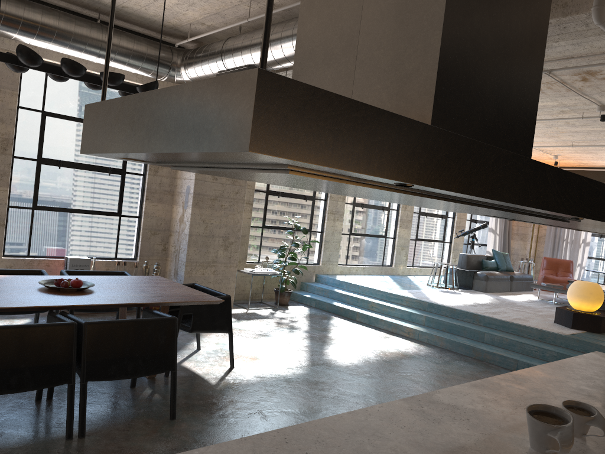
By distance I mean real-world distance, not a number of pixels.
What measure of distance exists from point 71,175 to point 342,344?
425cm

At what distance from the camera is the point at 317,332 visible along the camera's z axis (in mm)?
7208

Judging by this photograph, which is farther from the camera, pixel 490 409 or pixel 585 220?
pixel 490 409

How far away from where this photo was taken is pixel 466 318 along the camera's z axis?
7648mm

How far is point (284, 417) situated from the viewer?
4.15 m

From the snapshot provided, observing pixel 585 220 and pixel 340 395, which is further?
pixel 340 395

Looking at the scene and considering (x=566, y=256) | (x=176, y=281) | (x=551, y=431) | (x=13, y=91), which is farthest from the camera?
(x=566, y=256)

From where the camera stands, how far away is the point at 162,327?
152 inches

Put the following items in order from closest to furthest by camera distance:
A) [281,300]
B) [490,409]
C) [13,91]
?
[490,409] < [13,91] < [281,300]

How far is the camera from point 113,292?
14.8 feet

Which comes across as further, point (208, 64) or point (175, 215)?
point (175, 215)

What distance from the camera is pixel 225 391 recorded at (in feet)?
15.0

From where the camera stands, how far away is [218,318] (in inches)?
199

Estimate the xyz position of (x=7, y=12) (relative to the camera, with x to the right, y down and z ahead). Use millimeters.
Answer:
(-3187, -2319, 5658)

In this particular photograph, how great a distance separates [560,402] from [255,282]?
7168 millimetres

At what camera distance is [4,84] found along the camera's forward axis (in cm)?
635

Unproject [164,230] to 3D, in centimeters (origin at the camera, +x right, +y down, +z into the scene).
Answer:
(-209, 6, 793)

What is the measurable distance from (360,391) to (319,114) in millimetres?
4696

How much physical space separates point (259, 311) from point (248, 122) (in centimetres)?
778

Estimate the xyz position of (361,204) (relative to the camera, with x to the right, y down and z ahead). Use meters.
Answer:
(1.22, -0.46, 10.84)

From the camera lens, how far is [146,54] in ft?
22.0

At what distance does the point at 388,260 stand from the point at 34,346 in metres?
9.08

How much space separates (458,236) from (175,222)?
24.3 ft
